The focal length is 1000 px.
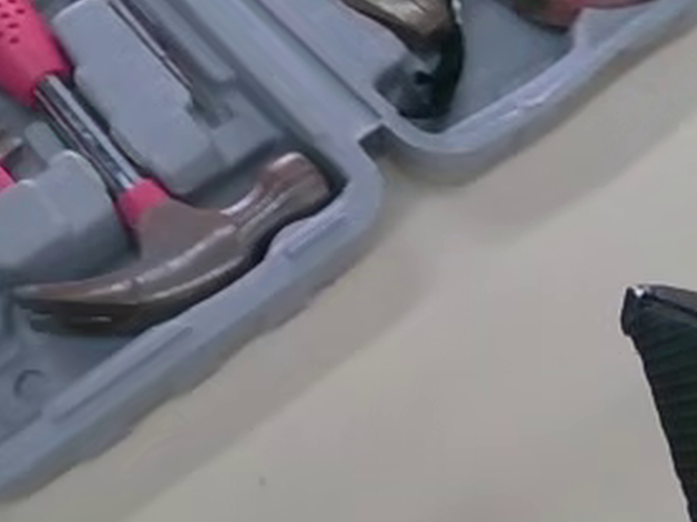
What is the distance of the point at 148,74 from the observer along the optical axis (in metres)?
0.249

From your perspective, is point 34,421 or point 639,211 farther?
point 639,211

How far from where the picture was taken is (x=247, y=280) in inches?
8.60

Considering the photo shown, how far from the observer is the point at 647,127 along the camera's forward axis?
25.9 centimetres

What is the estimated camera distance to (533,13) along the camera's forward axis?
0.261 metres

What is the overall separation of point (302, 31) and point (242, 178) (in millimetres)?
41

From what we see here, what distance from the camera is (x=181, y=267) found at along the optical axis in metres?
0.222

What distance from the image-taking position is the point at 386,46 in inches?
9.82

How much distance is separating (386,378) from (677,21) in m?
0.112

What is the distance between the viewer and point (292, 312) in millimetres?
236

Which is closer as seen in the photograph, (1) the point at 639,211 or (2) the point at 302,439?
(2) the point at 302,439

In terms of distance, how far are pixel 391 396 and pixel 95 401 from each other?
66mm

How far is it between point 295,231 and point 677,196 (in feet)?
0.305

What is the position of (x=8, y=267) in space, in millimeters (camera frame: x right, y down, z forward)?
(-78, 2, 223)

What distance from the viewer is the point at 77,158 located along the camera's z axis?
0.777ft

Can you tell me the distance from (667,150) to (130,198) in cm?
13.1

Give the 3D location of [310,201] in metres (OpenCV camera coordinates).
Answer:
(-0.009, -0.014, 0.232)

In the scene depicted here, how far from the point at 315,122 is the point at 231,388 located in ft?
0.213

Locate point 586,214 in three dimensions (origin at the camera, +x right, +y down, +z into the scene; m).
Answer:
(0.056, -0.011, 0.248)

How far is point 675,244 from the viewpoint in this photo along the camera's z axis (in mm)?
244
